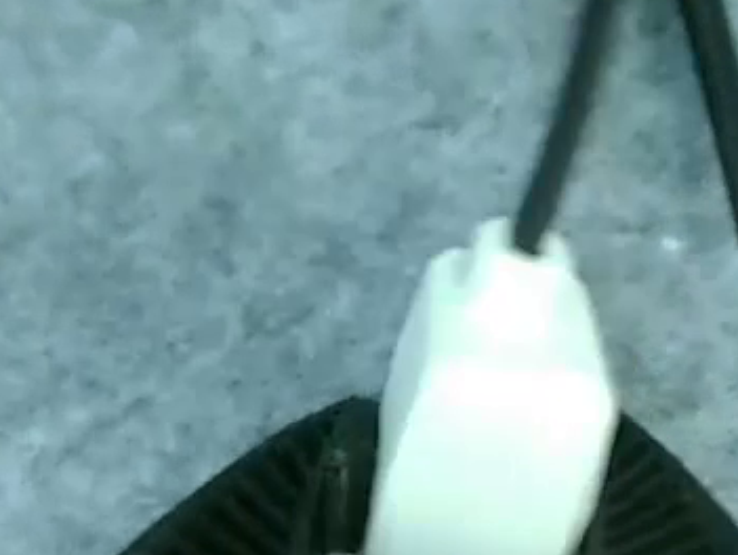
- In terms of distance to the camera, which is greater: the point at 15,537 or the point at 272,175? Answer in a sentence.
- In this photo, of the point at 15,537 and the point at 272,175, the more distant one is the point at 15,537.
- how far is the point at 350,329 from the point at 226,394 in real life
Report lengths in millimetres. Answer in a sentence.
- Between the point at 226,394 and the point at 350,329, the distance is 19 mm.
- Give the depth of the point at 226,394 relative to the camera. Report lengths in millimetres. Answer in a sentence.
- The point at 226,394 appears at a camera distance of 124 mm.
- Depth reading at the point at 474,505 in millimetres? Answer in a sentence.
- The camera is separated from the point at 474,505 by 102 mm.
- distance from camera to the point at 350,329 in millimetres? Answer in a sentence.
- Relative to the camera, the point at 350,329 sits at a depth of 119 mm.
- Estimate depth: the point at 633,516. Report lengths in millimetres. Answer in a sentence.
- Relative to the camera, the point at 633,516 sits at a depth of 102 mm.
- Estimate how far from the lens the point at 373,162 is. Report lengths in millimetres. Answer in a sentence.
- From where the picture was taken, the point at 373,162 is about 109 mm away.
